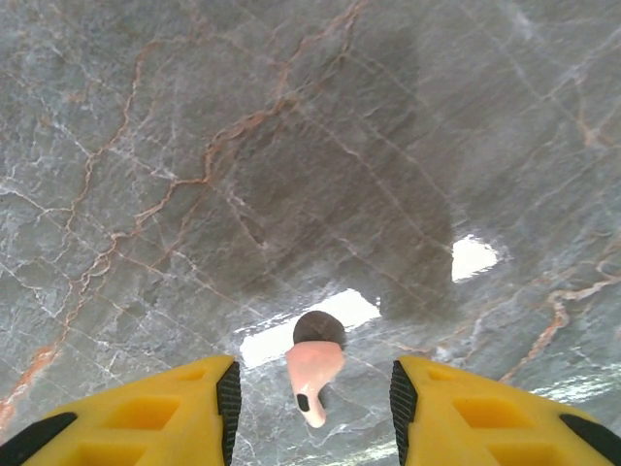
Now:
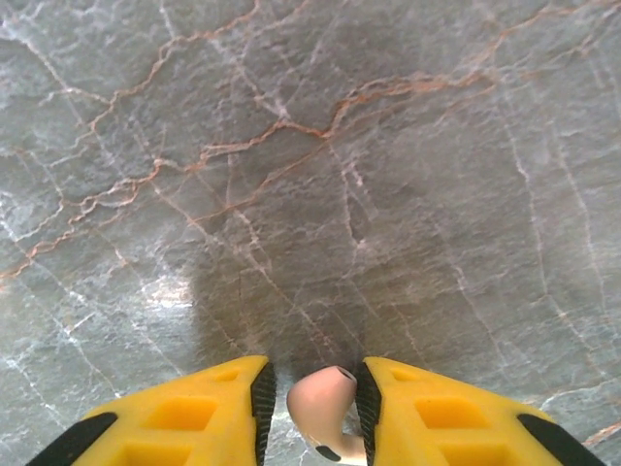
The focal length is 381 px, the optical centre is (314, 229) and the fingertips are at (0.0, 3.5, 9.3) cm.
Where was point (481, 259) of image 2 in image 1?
[357, 226]
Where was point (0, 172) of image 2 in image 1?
[29, 275]
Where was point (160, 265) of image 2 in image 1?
[144, 304]
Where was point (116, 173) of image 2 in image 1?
[93, 252]
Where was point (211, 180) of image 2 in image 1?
[149, 236]
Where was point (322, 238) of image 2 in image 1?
[237, 250]
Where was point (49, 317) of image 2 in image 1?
[92, 363]
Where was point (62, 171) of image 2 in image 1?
[62, 262]
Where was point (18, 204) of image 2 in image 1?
[47, 292]
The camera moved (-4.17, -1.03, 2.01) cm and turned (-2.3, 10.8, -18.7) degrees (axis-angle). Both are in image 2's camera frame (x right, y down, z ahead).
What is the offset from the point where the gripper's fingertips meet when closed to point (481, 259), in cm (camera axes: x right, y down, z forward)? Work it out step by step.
In image 1: (357, 226)
Lens distortion: small
Corrected for the turn = (357, 226) rotated by (2.3, -10.8, 18.7) degrees = (287, 213)
Disparity in x = 287 − 481 = -194 px
Pixels from centre = 287 − 314 = -27 px
Depth = (focal length × move right − pixels from centre × move ahead) / disparity = (381 × (-4.17) − (-27) × 2.01) / (-194) = (-1588.77 − (-54.27)) / (-194) = -1534.5 / (-194) = 7.9 cm
Right of the camera = (x − centre x) × depth / focal length = (481 − 314) × 7.9 / 381 = 3.5 cm
Down from the camera = (y − centre y) × depth / focal length = (259 − 229) × 7.9 / 381 = 0.6 cm
From the fingertips = (right, down, depth) − fingertips = (3.5, 0.6, 7.9) − (0.0, 3.5, 9.3) = (3.5, -2.9, -1.4) cm
Between the fingers? no
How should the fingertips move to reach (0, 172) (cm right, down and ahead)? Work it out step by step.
In image 1: (29, 275)
Lens distortion: small
Corrected for the turn = (29, 275) rotated by (2.3, -10.8, 18.7) degrees = (-100, 142)
Disparity in x = -100 − 0 = -100 px
Pixels from centre = -100 − 314 = -414 px
Depth = (focal length × move right − pixels from centre × move ahead) / disparity = (381 × (-4.17) − (-414) × 2.01) / (-100) = (-1588.77 − (-832.14)) / (-100) = -756.63 / (-100) = 7.6 cm
Right of the camera = (x − centre x) × depth / focal length = (0 − 314) × 7.6 / 381 = -6.3 cm
Down from the camera = (y − centre y) × depth / focal length = (172 − 229) × 7.6 / 381 = -1.1 cm
From the fingertips = (right, down, depth) − fingertips = (-6.3, -1.1, 7.6) − (0.0, 3.5, 9.3) = (-6.3, -4.6, -1.7) cm
Between the fingers? no
